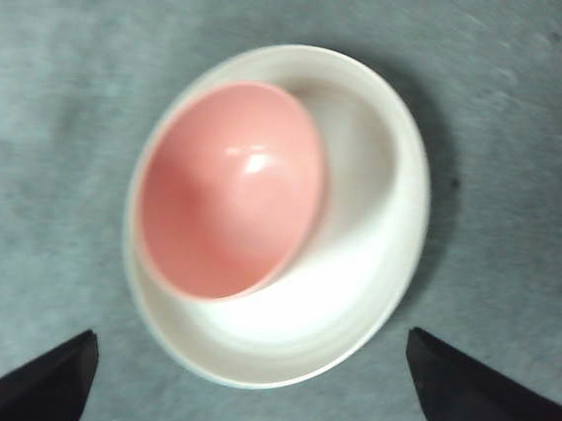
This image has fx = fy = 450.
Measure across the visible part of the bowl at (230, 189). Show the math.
Physical size: about 11.9 cm
Edges: (172, 284), (290, 96)
Apparent size = sqrt((290 - 172)^2 + (284 - 96)^2) = 222 px
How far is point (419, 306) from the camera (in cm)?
23.5
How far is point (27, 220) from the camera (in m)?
0.423
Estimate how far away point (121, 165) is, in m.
0.366
